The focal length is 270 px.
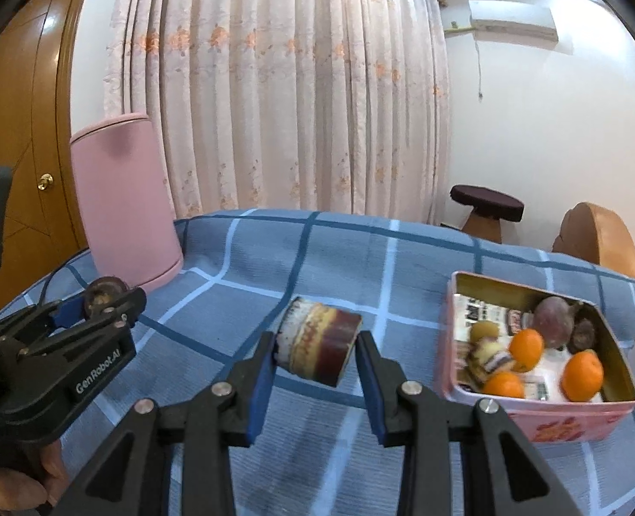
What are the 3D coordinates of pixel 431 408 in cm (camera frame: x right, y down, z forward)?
(3.3, 4.3, 6.2)

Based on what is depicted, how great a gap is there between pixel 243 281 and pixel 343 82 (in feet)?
3.971

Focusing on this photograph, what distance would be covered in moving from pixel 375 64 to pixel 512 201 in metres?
1.379

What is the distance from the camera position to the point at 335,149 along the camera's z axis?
125.4 cm

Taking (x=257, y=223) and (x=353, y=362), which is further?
(x=257, y=223)

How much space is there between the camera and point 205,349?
0.685 feet

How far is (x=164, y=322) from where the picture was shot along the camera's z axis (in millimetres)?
239

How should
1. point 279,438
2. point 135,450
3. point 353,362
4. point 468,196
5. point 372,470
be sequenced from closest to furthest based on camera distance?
point 135,450 < point 372,470 < point 279,438 < point 353,362 < point 468,196

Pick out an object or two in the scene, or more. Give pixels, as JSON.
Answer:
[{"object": "pink tin box", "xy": [538, 426]}]

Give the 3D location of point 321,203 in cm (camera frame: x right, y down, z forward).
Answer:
(2.0, -29.3, 141.2)

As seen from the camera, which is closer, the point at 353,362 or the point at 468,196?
the point at 353,362

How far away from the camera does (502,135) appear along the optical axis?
172.5 cm

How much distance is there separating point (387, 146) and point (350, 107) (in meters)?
0.412

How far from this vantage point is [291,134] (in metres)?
1.091

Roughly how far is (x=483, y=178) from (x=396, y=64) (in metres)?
1.315

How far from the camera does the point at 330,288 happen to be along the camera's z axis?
0.284 metres

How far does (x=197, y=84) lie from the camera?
30.20 inches

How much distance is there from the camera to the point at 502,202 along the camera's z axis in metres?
1.546
